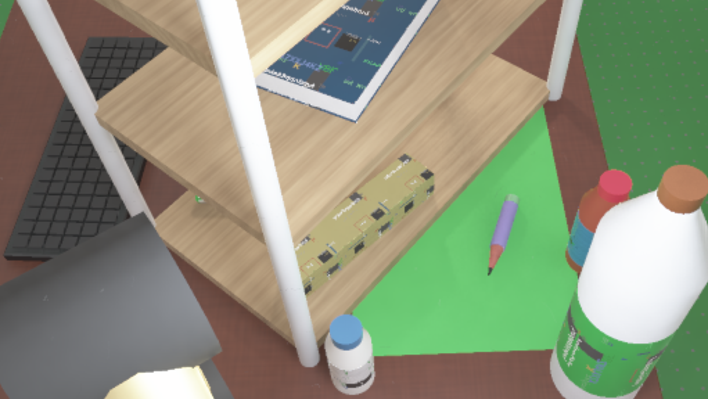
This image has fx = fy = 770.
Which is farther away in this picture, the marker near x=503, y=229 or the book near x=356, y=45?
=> I'd go with the marker.
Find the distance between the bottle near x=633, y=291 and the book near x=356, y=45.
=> Roughly 33 centimetres.
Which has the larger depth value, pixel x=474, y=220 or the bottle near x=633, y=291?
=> pixel x=474, y=220
